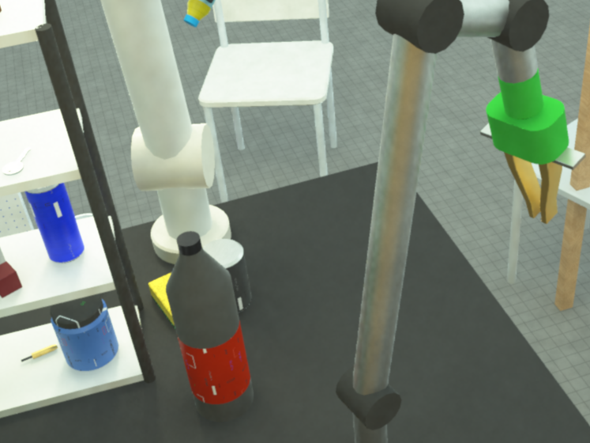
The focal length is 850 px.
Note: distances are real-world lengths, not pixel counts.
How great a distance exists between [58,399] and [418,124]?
769mm

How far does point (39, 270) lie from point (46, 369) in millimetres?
197

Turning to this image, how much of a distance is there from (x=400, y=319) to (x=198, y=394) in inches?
13.84

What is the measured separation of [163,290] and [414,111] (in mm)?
738

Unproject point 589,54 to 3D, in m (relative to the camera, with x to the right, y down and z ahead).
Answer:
(0.720, -0.406, 2.068)

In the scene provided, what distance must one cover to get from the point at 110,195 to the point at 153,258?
0.899 feet

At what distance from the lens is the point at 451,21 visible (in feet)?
2.483

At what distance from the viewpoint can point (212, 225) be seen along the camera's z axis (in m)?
1.548

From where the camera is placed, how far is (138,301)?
142.6cm

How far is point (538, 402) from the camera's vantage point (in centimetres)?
121.1

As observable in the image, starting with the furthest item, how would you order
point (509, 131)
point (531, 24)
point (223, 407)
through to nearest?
point (223, 407) > point (509, 131) > point (531, 24)

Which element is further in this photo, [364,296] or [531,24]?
[364,296]

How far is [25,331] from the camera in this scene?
55.45 inches

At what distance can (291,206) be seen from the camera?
1.627m

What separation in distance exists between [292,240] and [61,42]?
58.4 cm

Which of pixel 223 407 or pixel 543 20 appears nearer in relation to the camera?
pixel 543 20

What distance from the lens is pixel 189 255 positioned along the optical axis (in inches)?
42.46

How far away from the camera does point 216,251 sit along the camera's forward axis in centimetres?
137.0

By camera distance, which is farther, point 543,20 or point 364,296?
point 364,296

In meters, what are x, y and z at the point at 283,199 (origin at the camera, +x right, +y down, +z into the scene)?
(-0.021, -0.042, 1.645)

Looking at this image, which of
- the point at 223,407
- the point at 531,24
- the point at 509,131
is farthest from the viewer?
the point at 223,407

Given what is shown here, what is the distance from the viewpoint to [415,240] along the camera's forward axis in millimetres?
1513

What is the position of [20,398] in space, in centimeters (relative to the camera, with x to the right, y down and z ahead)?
(-41.7, 26.8, 129.5)
